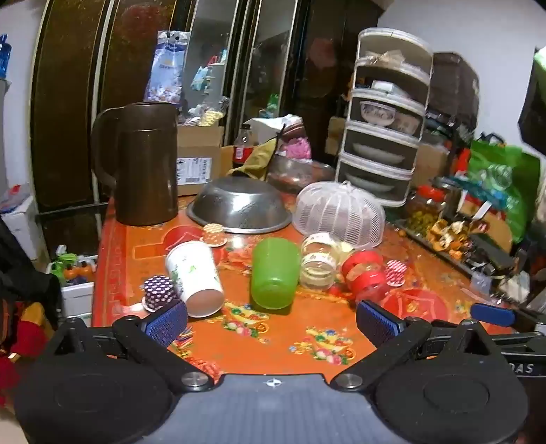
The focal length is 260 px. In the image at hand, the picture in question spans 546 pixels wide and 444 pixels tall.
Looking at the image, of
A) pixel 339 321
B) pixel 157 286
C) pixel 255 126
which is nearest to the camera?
pixel 157 286

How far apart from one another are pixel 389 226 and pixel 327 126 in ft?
3.245

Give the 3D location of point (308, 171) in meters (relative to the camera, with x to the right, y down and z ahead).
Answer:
(0.114, -0.164, 0.826)

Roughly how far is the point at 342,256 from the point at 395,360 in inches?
16.40

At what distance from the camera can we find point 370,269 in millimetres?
359

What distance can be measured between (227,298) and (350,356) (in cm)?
18.4

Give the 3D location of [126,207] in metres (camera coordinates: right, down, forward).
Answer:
(-0.314, -0.036, 0.497)

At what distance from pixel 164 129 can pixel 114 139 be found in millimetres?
109

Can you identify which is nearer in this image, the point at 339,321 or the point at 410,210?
the point at 339,321

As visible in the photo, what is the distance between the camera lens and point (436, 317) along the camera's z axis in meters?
0.363

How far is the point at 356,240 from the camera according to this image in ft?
1.747

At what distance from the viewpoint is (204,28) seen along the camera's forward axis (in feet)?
3.012

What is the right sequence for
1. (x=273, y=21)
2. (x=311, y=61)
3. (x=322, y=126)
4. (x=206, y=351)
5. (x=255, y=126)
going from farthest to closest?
(x=322, y=126), (x=311, y=61), (x=273, y=21), (x=255, y=126), (x=206, y=351)

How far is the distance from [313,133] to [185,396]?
1562 millimetres

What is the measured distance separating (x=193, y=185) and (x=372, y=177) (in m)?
0.513

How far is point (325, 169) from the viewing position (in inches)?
33.24

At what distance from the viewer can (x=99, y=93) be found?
802 mm

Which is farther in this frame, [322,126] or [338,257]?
[322,126]

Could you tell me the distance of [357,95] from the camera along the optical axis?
0.650 m

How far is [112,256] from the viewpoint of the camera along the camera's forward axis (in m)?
0.398

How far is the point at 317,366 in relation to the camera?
10.45 inches

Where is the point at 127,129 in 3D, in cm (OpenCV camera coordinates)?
(-29.0, -19.1, 44.4)

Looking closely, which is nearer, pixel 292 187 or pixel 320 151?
pixel 292 187
